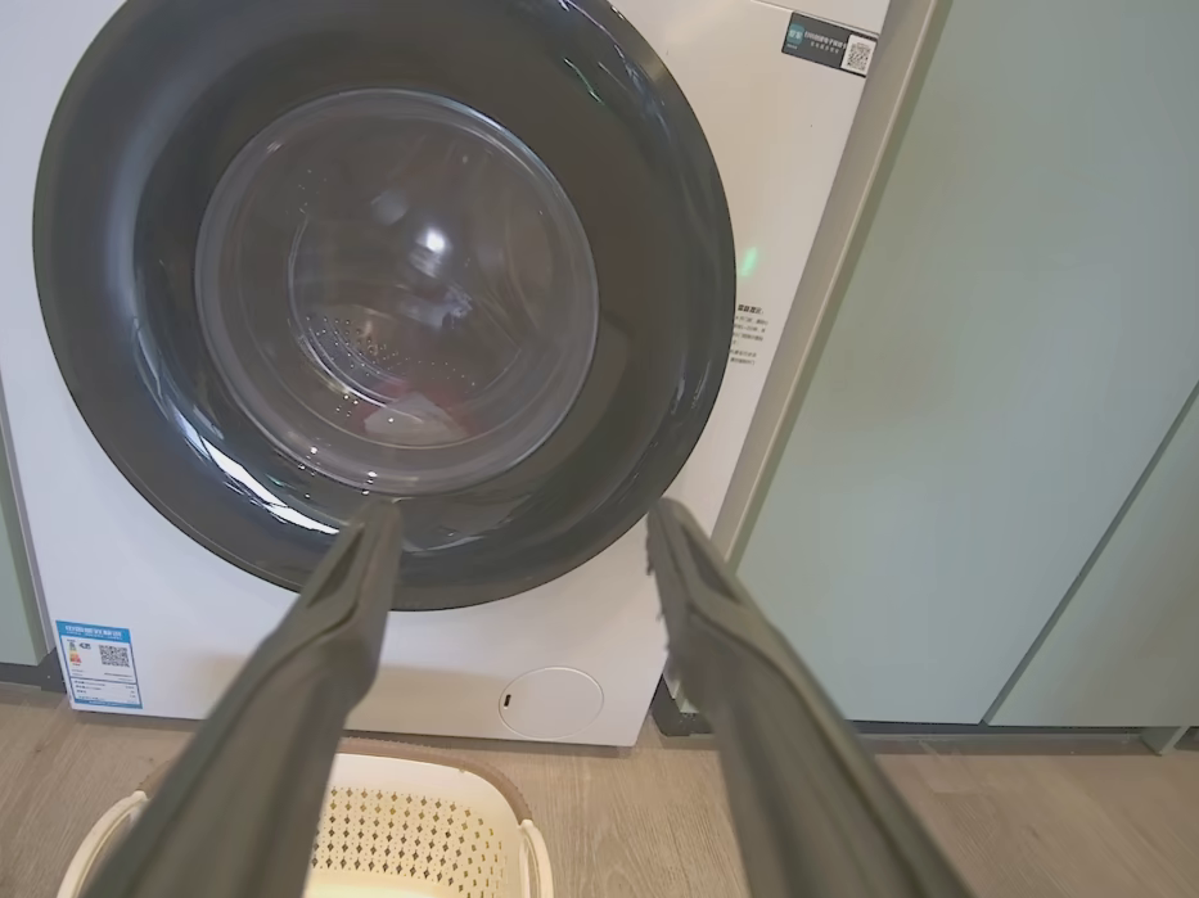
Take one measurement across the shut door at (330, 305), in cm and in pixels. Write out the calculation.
True size ≈ 48.9 cm
Opposite edges: (41, 305), (734, 305)
Size in the image = 734 - 41 = 693 px
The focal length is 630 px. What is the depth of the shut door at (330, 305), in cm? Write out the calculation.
Depth = focal length · true size / size in the image = 630 · 48.9 / 693 = 44.5 cm
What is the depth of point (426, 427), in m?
0.536
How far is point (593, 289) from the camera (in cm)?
47.8
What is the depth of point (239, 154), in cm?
42.9
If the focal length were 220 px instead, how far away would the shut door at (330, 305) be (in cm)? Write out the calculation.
Depth = focal length · true size / size in the image = 220 · 48.9 / 693 = 15.5 cm
